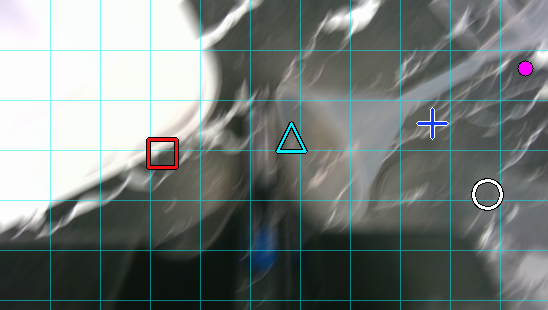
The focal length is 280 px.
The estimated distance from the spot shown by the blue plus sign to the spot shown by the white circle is 5 cm.
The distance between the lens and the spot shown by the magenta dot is 14 cm.
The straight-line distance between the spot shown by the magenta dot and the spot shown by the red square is 19 cm.
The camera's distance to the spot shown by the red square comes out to 15 cm.
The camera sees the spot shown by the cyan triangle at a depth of 15 cm.
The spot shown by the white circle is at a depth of 15 cm.
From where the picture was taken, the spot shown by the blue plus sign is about 15 cm away.
